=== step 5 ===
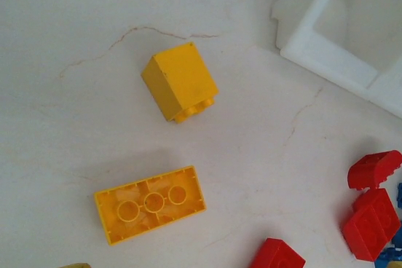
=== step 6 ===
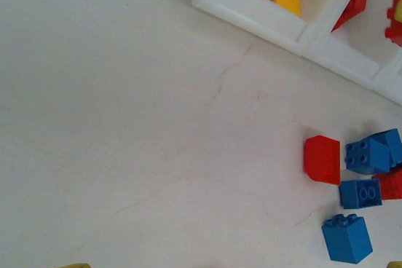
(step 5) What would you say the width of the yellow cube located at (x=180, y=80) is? approximately 4cm
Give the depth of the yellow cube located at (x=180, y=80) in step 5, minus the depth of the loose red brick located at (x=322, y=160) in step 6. -10cm
